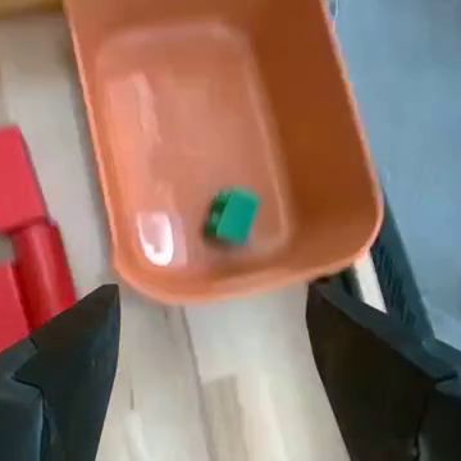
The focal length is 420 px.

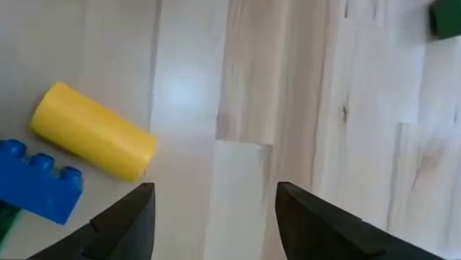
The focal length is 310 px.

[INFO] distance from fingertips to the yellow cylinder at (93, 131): 0.08 metres
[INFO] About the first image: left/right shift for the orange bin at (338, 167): right 0.09 metres
